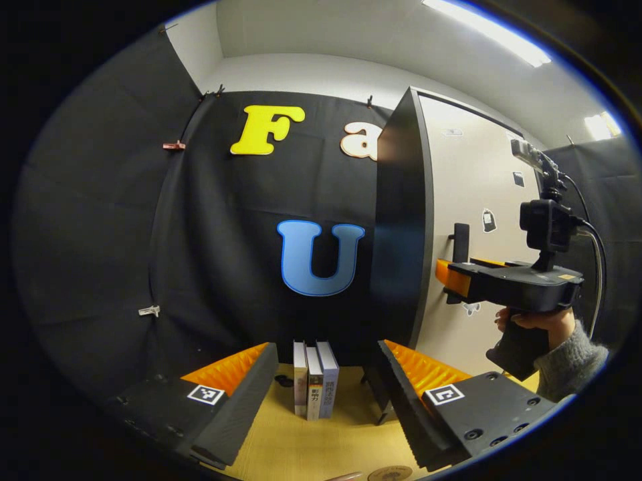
From the viewpoint of this photo, the spot at x=246, y=122 is 30.0 in away.
In camera coordinates, the spot at x=335, y=381 has a depth of 15.4 in.
The camera is separated from the spot at x=219, y=106 by 29.5 in.
